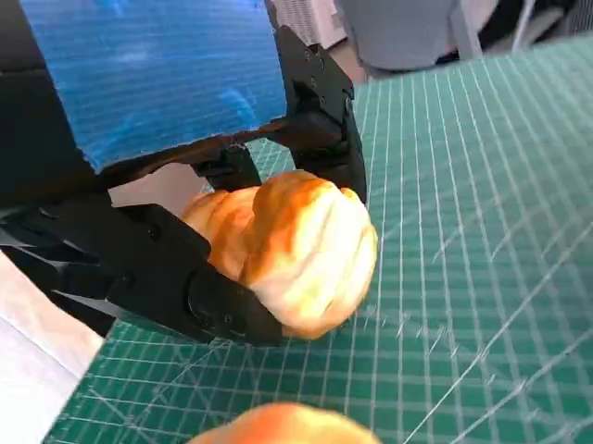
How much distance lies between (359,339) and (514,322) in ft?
0.20

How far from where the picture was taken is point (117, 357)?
0.19 meters

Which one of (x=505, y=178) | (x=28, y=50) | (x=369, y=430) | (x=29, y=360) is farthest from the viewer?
(x=29, y=360)

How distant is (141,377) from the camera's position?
0.572 ft

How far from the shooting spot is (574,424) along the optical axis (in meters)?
0.11

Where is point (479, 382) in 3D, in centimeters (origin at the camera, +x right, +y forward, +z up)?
(6.7, 13.0, -5.7)

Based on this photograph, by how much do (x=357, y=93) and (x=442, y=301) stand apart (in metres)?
0.25

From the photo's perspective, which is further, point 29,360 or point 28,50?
point 29,360

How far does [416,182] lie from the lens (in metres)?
0.23

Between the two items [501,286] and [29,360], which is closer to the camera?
[501,286]

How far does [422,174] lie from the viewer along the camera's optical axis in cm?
22.8

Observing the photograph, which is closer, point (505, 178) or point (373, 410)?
point (373, 410)

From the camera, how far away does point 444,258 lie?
0.18 m

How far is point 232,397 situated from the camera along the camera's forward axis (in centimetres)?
15.4

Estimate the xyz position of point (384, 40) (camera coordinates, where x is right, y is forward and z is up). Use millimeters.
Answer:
(224, 909, 465)

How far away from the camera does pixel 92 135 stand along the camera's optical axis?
54mm

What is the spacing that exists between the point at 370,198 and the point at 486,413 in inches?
5.25

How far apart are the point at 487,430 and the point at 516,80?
265 millimetres

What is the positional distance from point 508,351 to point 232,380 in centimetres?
11.2

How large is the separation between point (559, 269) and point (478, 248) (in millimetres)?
33

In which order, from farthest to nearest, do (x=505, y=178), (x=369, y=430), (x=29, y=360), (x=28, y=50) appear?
(x=29, y=360), (x=505, y=178), (x=369, y=430), (x=28, y=50)

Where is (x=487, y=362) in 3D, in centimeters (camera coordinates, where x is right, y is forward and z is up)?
(7.2, 13.4, -5.2)

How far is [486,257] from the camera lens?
6.64 inches
